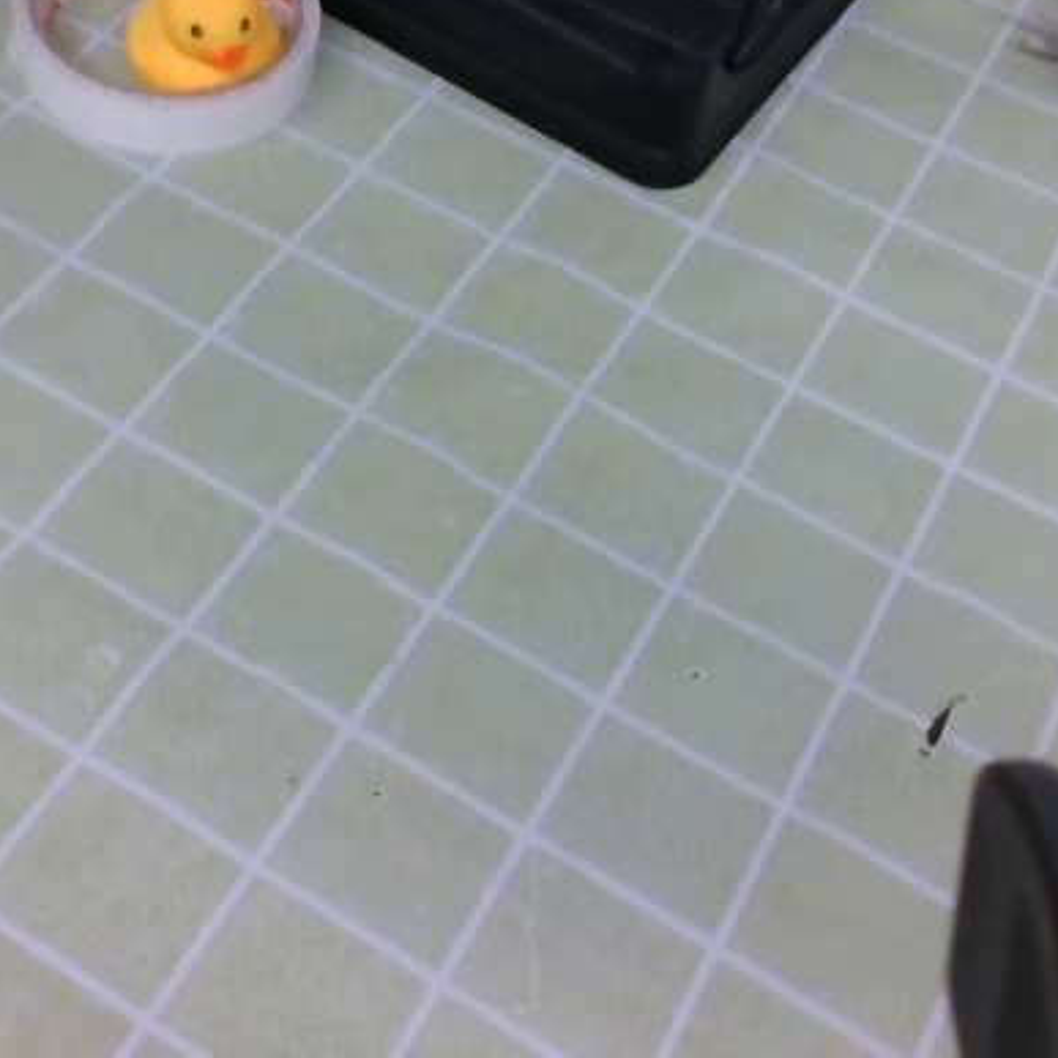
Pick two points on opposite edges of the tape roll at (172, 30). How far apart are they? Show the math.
Physical size ≈ 9.1 cm
Opposite edges: (13, 11), (316, 49)
Size in pixels = sqrt((316 - 13)^2 + (49 - 11)^2) = 305 px
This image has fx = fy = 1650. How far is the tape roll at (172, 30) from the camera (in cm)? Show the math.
Distance = focal length * physical size / size in pixels = 1650 * 9.1 / 305 = 49.2 cm
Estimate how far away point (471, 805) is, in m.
0.392
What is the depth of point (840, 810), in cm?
40.2
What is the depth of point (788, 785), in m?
0.405
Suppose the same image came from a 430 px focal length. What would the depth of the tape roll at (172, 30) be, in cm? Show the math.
Distance = focal length * physical size / size in pixels = 430 * 9.1 / 305 = 12.8 cm
